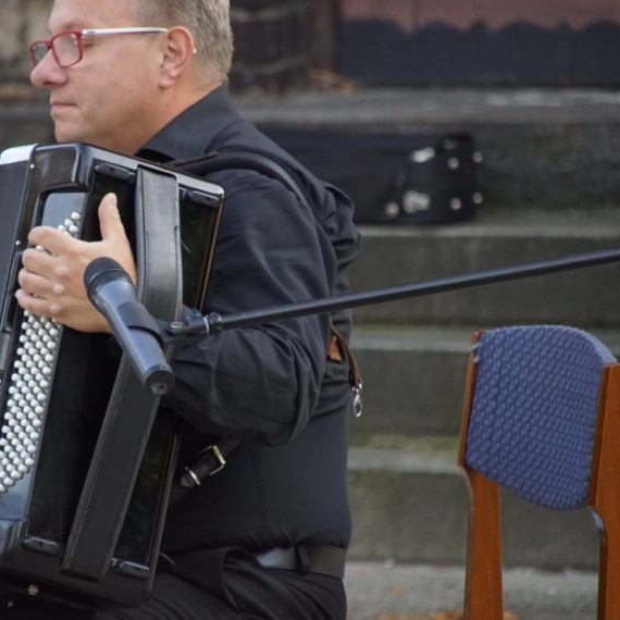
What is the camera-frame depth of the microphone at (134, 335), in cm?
975.0
